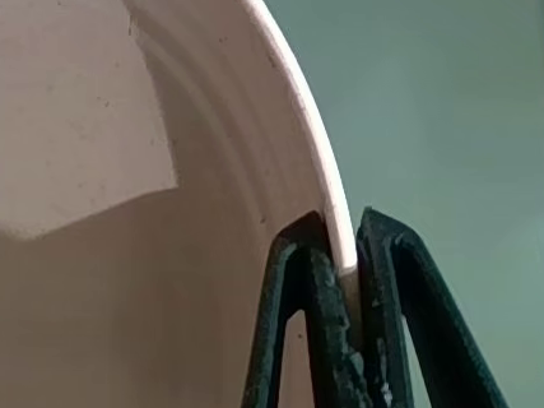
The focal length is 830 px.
Report the depth value at the spot at pixel 534,87.
0.284 m
Report the depth value at the spot at pixel 432,135.
0.309 m
Report the depth value at the spot at pixel 363,19.
0.311 m
Report the depth value at the spot at pixel 396,199.
0.325 m
Report the depth value at the spot at pixel 515,309.
0.311 m
Report the depth value at the spot at pixel 525,374.
0.315 m
Does the gap between the lens and the spot at pixel 501,200 exceed 0.58 m?
Nope
